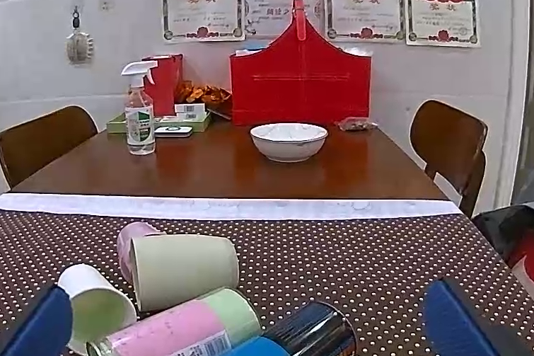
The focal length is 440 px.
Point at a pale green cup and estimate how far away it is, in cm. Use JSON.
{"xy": [187, 262], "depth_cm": 42.8}
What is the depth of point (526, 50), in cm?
136.1
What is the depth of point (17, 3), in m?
1.423
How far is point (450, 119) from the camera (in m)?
1.092
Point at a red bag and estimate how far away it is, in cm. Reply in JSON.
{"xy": [300, 82], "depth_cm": 124.9}
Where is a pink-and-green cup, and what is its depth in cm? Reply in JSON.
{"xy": [176, 351], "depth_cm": 30.0}
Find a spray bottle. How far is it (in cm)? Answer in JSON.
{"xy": [141, 121], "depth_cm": 99.4}
